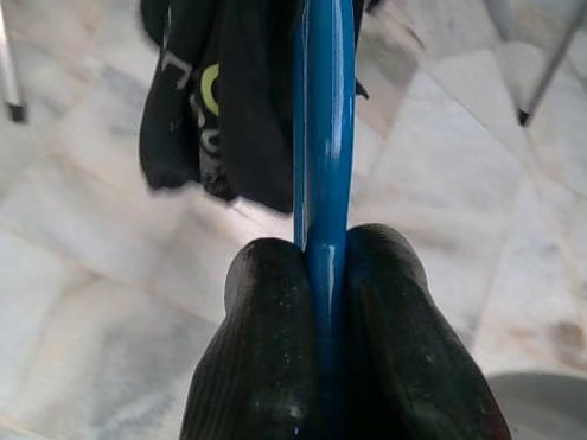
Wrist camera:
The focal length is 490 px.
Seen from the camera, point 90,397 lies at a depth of 68.2 centimeters.
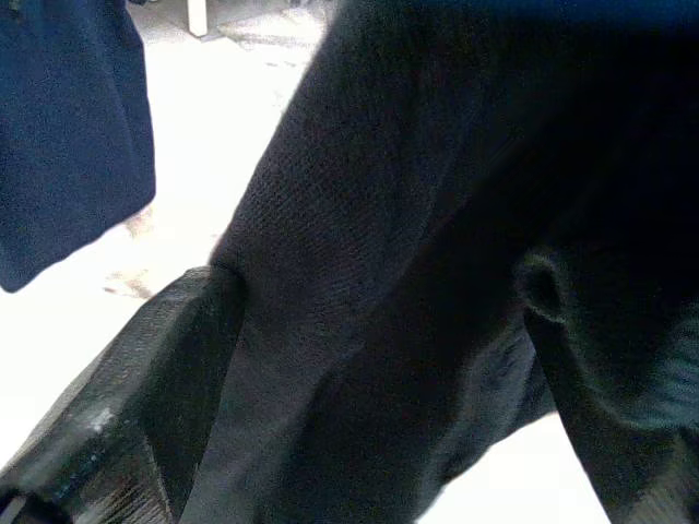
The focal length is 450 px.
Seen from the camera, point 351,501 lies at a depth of 13.7 centimeters.
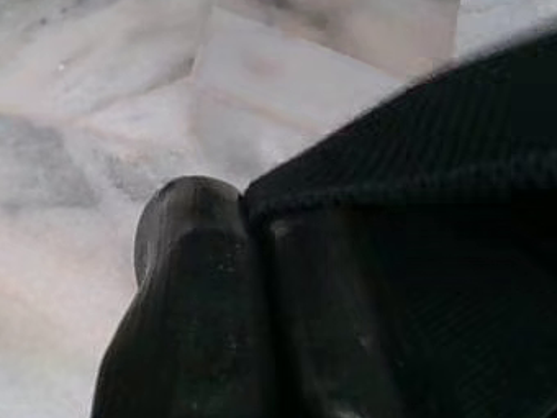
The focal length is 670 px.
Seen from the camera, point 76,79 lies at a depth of 77.9 centimeters.
